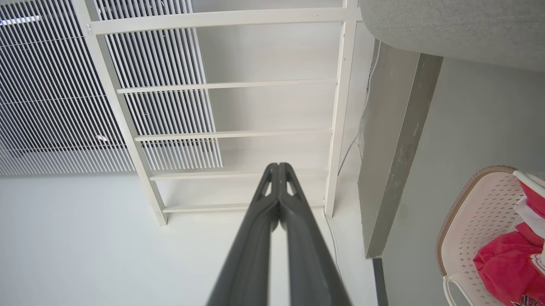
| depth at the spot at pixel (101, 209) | 1.106m |
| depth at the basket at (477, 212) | 0.388m |
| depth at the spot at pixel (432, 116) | 0.633m |
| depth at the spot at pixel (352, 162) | 1.119m |
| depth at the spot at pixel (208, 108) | 0.823m |
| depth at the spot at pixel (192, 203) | 1.074m |
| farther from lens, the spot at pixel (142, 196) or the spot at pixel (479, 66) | The spot at pixel (142, 196) |
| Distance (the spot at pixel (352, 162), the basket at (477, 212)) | 0.734m |
